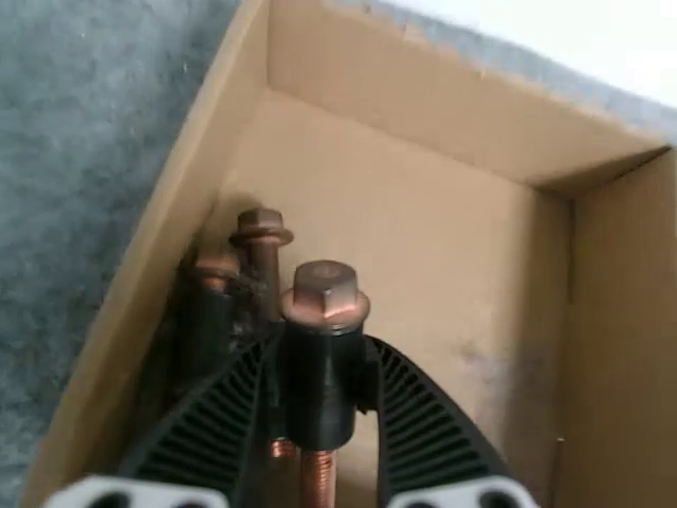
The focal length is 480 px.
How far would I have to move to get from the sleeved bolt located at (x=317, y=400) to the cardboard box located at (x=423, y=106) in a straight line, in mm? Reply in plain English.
The sleeved bolt located at (x=317, y=400) and the cardboard box located at (x=423, y=106) are 115 mm apart.
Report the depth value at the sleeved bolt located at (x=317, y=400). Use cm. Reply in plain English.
Relative to the camera, the sleeved bolt located at (x=317, y=400) sits at a depth of 10.5 cm.
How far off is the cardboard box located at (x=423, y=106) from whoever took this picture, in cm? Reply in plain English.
The cardboard box located at (x=423, y=106) appears at a camera distance of 17.4 cm.
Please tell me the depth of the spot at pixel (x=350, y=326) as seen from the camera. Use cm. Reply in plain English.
From the viewpoint of this photo, the spot at pixel (x=350, y=326) is 9.9 cm away.
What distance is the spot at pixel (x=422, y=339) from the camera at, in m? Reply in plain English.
The camera is separated from the spot at pixel (x=422, y=339) by 0.171 m.
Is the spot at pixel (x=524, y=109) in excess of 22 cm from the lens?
No
